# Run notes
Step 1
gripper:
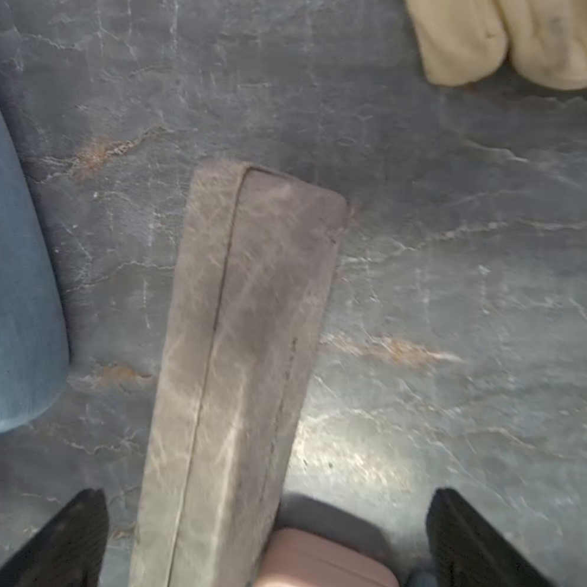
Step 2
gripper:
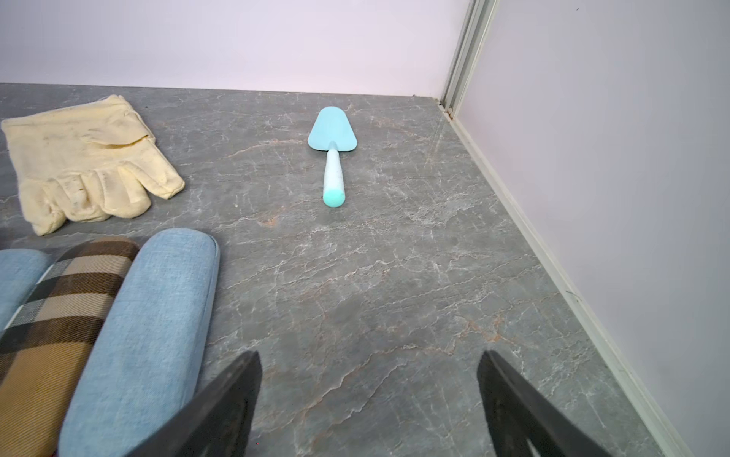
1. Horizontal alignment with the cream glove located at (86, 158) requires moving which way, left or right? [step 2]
Left
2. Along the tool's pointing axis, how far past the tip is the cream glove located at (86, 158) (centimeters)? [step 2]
Approximately 25.8 cm
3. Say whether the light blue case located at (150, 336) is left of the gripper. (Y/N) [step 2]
Y
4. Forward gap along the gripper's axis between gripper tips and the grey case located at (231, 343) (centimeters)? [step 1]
Approximately 3.7 cm
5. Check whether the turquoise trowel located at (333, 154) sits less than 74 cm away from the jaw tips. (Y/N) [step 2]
Y
